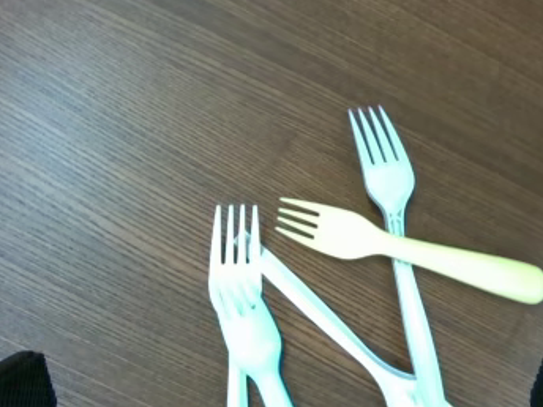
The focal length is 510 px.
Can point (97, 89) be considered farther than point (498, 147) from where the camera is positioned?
No

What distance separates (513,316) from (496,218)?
56 millimetres

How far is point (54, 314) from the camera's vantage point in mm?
255

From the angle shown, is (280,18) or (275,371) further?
(280,18)

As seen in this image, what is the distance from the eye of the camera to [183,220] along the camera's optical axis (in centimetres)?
26.9

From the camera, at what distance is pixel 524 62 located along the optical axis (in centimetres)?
30.6

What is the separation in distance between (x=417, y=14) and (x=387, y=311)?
0.579 ft

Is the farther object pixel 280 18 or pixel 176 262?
pixel 280 18

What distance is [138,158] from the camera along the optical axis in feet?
0.890

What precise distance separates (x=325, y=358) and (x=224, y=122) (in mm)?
137

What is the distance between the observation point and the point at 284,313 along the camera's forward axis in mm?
268

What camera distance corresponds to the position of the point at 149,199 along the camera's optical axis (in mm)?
269

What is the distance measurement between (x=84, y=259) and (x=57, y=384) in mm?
60

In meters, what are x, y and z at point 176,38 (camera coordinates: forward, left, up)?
(0.284, 0.052, 0.091)

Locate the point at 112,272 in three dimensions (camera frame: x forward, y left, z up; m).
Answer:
(0.261, 0.079, -0.034)

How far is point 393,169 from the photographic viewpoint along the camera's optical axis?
0.270m

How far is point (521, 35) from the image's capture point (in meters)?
0.309

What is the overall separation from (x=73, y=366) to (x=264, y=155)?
14.2cm

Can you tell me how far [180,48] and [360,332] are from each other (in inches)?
7.17

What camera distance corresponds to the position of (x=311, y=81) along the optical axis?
0.289 m

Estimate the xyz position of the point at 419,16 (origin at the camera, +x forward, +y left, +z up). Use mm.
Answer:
(303, -89, 113)
